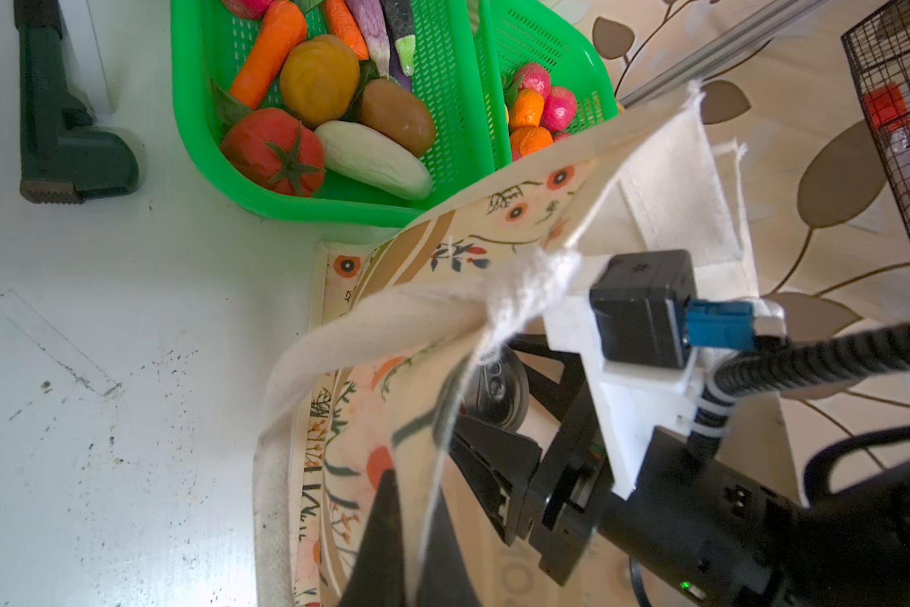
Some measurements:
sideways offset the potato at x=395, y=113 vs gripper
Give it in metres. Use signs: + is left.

+0.010

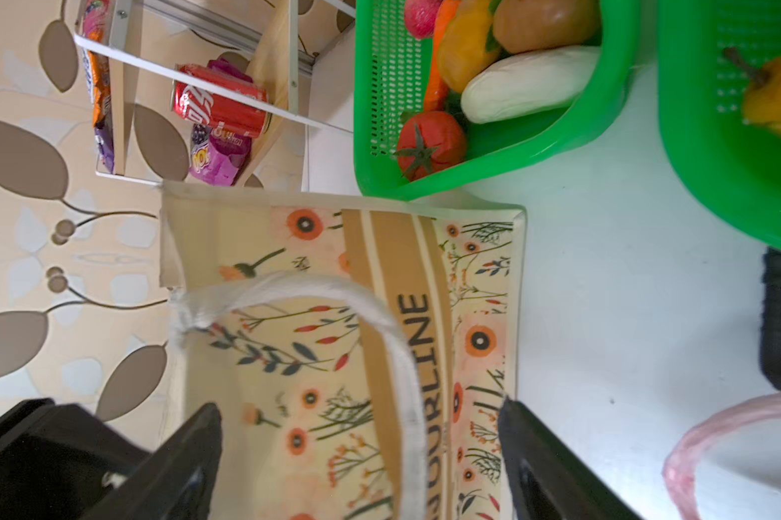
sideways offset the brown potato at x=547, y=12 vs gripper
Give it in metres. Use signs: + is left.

-0.141

